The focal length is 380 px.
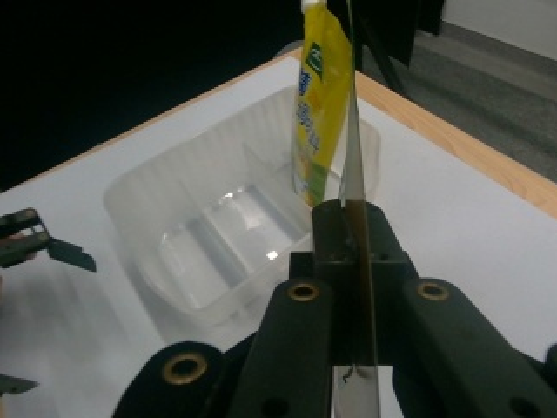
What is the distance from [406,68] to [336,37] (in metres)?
1.572

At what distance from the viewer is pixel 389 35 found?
1.417 meters

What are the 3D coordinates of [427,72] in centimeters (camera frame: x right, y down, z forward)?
(65.2, -59.8, 159.9)

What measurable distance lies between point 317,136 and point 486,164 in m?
0.262

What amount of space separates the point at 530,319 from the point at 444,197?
14.5 cm

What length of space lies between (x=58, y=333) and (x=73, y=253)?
103 mm

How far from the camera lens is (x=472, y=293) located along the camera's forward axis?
32.4 cm

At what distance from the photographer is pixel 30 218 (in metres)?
0.325

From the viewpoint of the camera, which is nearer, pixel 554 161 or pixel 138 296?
pixel 138 296

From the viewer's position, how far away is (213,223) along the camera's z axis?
0.422 metres

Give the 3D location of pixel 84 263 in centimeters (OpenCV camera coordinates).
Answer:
(-15.9, 4.5, 32.5)

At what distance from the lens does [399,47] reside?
1.411 meters

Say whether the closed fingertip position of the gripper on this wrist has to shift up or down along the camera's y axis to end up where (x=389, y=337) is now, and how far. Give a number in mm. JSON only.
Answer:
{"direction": "down", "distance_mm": 18}

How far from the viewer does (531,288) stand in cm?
31.7

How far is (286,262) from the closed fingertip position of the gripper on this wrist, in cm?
23.4

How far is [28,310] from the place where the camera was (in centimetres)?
39.2

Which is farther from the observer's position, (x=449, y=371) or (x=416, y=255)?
(x=416, y=255)

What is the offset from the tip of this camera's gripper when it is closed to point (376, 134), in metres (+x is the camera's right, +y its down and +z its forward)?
(0.073, -0.077, 0.234)

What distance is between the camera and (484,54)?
160.8 centimetres

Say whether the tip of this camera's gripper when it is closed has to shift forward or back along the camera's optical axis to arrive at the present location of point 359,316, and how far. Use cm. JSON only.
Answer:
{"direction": "back", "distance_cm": 3.1}

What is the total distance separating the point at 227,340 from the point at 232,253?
0.091 metres

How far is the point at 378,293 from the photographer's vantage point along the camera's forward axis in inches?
3.02

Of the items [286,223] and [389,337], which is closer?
[389,337]

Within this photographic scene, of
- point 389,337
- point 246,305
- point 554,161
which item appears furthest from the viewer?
point 554,161

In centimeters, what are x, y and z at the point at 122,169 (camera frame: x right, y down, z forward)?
(-20.1, -5.1, 50.9)

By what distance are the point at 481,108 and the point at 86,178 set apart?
1.421 metres

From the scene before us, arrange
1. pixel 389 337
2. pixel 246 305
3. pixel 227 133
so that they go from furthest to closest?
pixel 227 133 > pixel 246 305 > pixel 389 337
